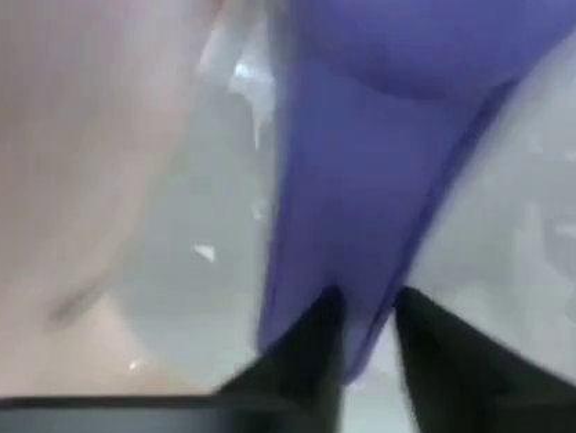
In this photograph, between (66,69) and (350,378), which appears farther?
(350,378)

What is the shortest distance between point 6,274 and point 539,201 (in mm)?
107

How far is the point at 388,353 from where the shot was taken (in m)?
0.095

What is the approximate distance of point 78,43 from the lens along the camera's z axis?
0.076 m

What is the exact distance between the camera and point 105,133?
0.081m

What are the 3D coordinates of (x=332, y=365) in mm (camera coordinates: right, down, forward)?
(7, 23, 67)

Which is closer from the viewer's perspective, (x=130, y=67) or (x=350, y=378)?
(x=130, y=67)

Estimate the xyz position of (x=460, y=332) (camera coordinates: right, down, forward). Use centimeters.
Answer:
(3.0, 2.0, 7.5)

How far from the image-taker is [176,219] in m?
0.085

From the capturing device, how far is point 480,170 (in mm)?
77

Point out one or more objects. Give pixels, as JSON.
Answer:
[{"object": "dark blue cup", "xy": [357, 197]}]

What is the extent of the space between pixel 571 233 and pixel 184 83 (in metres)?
0.069

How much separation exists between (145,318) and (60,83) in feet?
0.157

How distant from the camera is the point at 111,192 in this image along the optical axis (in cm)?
8.6

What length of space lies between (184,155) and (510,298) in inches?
2.54

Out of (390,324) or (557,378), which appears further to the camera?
(390,324)

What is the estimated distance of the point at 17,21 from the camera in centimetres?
7.7

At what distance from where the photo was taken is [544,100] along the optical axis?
7.2 centimetres
